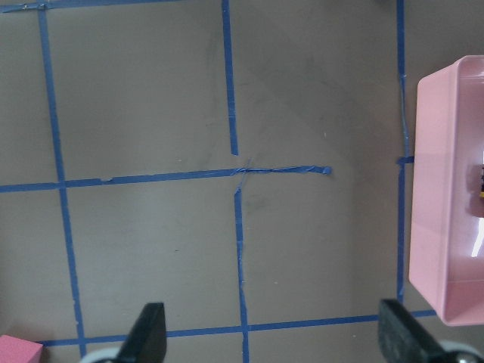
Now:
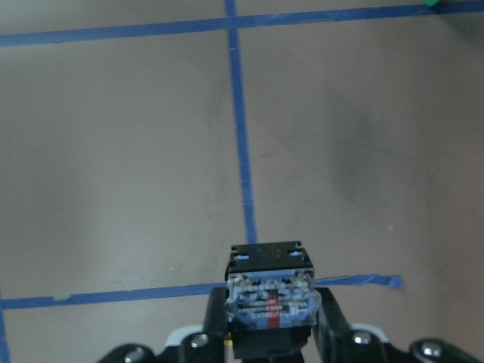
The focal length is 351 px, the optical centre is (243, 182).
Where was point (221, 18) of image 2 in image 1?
out of view
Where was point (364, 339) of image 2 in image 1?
on the gripper
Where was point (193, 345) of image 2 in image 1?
on the gripper
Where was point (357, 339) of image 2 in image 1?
on the gripper
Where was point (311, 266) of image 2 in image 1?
moved
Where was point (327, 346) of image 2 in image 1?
on the gripper
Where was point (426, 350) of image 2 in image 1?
on the gripper
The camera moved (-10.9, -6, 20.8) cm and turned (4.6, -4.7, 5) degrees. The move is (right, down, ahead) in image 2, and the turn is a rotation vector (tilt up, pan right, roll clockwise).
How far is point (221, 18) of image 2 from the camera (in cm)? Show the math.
In image 1: out of view, so can't triangulate
Estimated depth ≈ 30.9 cm
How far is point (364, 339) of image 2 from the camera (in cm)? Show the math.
In image 1: it moves with the camera, so can't triangulate
Estimated depth ≈ 11.0 cm
